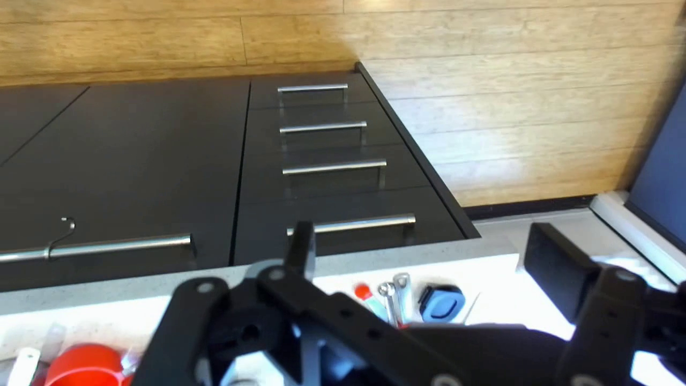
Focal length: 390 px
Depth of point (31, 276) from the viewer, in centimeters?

44.7 cm

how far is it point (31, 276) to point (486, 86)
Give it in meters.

1.322 m

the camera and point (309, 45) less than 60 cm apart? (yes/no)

No

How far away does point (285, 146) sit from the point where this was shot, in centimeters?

75.4 cm

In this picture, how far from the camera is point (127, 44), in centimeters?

110.6 cm

